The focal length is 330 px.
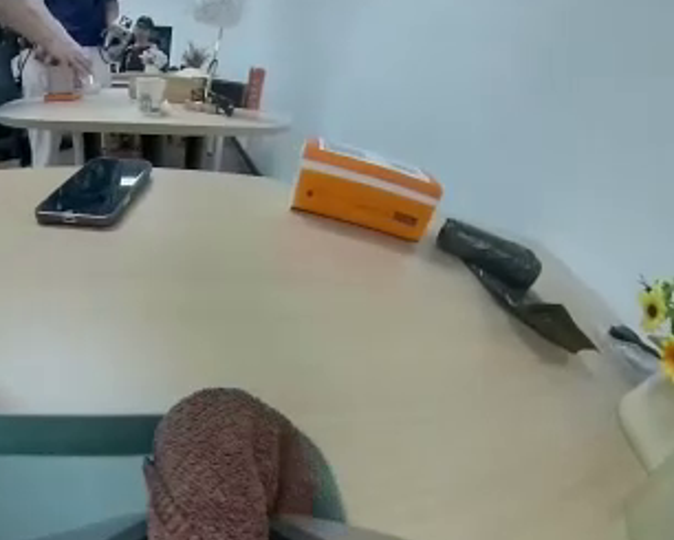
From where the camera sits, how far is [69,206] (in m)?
0.239

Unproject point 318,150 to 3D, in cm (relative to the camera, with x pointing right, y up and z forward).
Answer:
(-1.6, 12.5, 35.9)

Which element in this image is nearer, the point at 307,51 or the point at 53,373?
the point at 53,373

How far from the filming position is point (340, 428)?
0.528ft

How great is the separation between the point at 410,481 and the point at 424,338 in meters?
0.125

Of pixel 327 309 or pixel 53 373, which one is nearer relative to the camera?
pixel 53 373

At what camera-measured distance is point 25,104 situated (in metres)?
0.717

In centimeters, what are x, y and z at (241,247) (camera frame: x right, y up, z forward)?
(-8.1, 2.1, 28.1)

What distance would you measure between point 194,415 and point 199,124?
81.8 centimetres

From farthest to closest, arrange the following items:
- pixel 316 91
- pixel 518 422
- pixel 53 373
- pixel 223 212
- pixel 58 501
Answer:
pixel 316 91 > pixel 223 212 > pixel 518 422 > pixel 53 373 > pixel 58 501

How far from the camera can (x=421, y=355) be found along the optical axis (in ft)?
0.791

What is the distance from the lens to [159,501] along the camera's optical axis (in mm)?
68

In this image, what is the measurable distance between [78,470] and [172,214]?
25.6 centimetres

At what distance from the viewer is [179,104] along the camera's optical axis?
946 mm

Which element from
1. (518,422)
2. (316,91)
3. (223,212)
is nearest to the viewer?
(518,422)

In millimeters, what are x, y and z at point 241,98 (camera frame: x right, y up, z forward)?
(-311, 642, 1167)

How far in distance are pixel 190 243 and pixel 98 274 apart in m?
0.086

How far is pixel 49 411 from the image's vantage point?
0.332 feet

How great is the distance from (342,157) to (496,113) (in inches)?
28.86

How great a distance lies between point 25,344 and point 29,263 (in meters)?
0.091

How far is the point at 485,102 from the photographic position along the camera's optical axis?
919mm

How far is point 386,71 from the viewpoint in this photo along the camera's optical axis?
1.297 meters

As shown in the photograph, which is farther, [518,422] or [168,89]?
[168,89]
